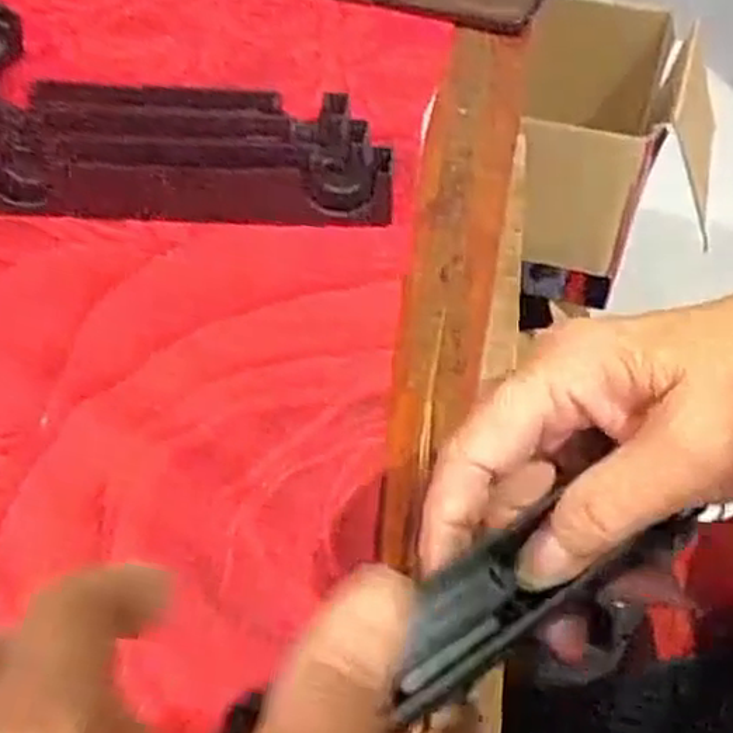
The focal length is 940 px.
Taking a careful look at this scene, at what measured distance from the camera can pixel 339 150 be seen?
17.67 inches

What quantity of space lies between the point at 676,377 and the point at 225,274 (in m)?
0.231

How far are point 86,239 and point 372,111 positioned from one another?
17.3cm

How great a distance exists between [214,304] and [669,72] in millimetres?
622

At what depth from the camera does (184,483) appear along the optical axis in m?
0.343

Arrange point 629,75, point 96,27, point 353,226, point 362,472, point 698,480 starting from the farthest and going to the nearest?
point 629,75 → point 96,27 → point 353,226 → point 362,472 → point 698,480

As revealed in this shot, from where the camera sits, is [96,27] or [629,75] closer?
[96,27]

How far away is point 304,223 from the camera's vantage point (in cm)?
44.6

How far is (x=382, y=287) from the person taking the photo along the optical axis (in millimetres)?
415

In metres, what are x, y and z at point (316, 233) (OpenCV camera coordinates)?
(-0.023, -0.062, 0.439)

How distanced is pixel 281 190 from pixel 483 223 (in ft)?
0.325

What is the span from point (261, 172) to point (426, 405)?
0.150m

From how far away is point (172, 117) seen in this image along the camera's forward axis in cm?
46.0

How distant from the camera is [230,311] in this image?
409mm

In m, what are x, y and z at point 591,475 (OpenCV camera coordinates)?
(0.061, 0.029, 0.253)

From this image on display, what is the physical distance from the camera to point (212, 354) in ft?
1.275

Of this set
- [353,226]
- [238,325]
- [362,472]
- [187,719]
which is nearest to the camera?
[187,719]

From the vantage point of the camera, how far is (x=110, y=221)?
448mm

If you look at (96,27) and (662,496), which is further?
(96,27)

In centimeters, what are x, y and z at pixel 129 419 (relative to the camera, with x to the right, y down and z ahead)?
(-9.1, 2.0, 36.5)

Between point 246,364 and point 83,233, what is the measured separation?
116 mm

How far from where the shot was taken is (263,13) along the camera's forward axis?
592 mm

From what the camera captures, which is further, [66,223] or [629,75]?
[629,75]
